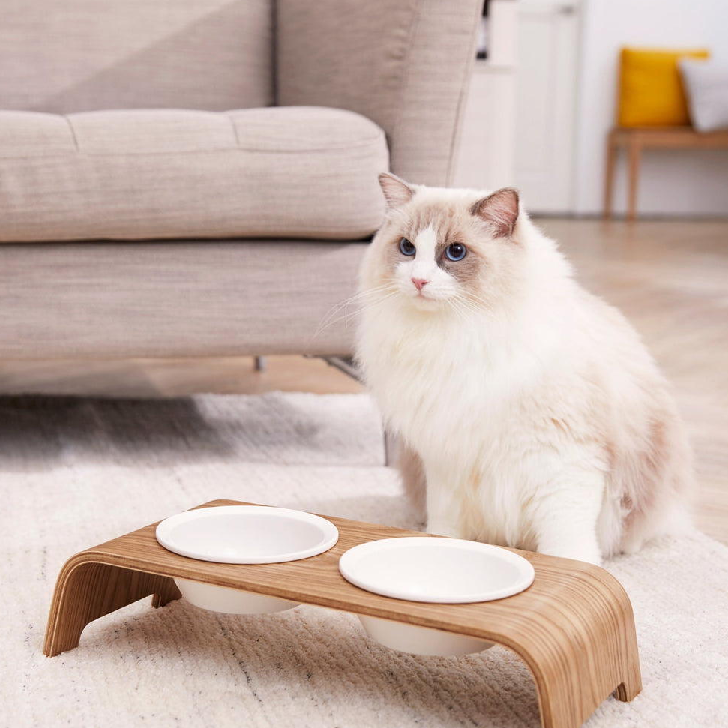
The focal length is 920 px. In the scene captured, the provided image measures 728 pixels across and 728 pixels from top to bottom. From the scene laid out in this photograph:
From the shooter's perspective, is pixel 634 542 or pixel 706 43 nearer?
pixel 634 542

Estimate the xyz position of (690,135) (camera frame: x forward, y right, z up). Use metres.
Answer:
(5.56, 1.95, 1.37)

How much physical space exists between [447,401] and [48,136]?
2.53 ft

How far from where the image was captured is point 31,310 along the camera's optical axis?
145cm

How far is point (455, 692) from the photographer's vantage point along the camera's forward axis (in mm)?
845

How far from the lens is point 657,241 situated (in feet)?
15.4

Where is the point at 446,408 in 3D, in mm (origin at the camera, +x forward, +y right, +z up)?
(1061, 95, -52)

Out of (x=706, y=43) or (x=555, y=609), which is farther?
(x=706, y=43)

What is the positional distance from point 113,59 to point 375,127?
2.72 ft

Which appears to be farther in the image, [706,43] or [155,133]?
[706,43]

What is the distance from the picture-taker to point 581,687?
745mm

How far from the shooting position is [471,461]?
1.09 metres

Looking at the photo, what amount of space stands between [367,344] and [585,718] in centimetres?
52

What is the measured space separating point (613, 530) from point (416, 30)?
874mm

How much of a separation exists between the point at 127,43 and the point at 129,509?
1.19 meters

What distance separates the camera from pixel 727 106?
5.46 m

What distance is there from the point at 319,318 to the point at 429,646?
0.82 metres

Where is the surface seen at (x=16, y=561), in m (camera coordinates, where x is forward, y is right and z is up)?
(1.15, -0.44, -0.25)

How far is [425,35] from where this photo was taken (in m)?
1.52

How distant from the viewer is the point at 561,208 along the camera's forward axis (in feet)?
19.9

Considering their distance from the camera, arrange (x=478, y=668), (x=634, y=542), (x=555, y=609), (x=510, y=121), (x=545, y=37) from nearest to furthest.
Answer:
(x=555, y=609) < (x=478, y=668) < (x=634, y=542) < (x=510, y=121) < (x=545, y=37)

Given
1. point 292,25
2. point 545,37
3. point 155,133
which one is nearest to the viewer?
point 155,133

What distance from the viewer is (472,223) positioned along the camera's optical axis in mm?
1010
